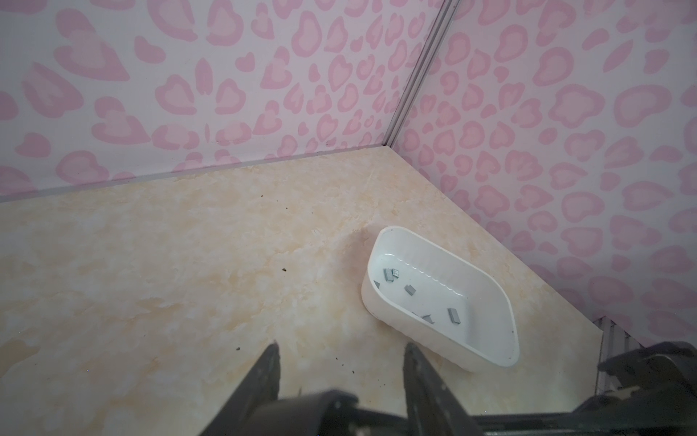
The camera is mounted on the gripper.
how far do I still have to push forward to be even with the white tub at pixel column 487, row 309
10.0 inches.
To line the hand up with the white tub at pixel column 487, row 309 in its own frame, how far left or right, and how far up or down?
10.6 inches to the right, 9.6 inches down.
